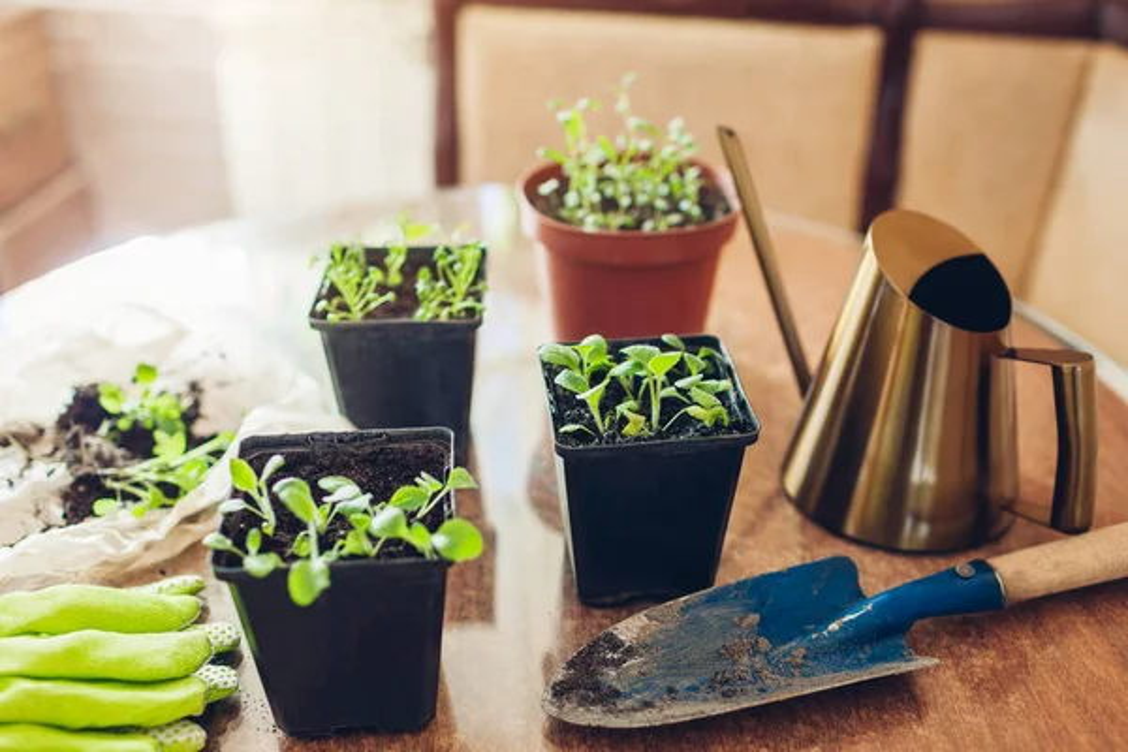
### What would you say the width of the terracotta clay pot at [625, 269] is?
10.5 centimeters

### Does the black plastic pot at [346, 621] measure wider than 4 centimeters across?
yes

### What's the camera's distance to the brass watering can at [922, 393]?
66.9 centimeters

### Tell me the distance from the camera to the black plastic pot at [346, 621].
57.4 centimeters

